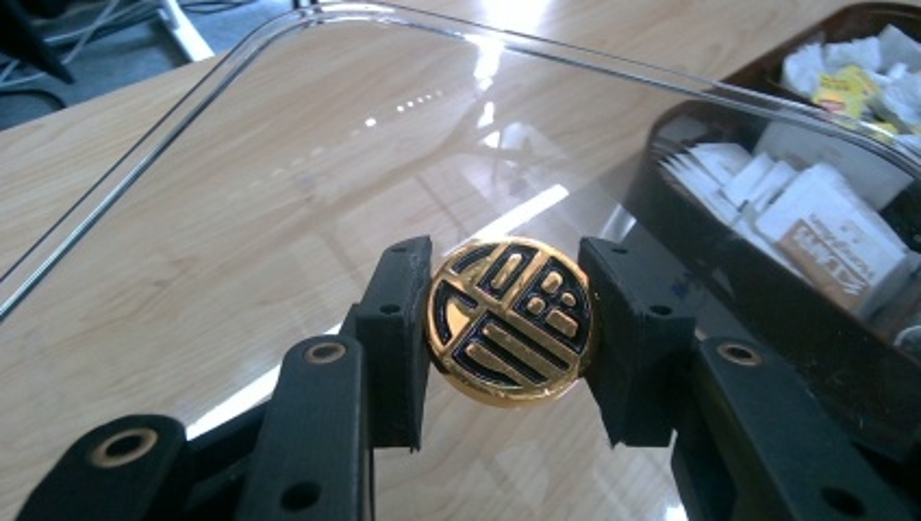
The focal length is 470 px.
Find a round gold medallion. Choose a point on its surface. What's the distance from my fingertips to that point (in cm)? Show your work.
Where the fingertips would meet: pixel (500, 292), depth ≈ 11.4 cm
Round gold medallion: pixel (509, 320), depth ≈ 9.2 cm
Ahead = object depth − fingertip depth = 9.2 − 11.4 = -2.2 cm
Right of the fingertips ≈ 0.0 cm
Down from the fingertips ≈ 0.4 cm
Distance = √(ahead² + right² + down²) = √((-2.2)² + 0.0² + 0.4²) = 2.2 cm
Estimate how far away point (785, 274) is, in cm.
17.9
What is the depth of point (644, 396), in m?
0.078
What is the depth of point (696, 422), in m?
0.071
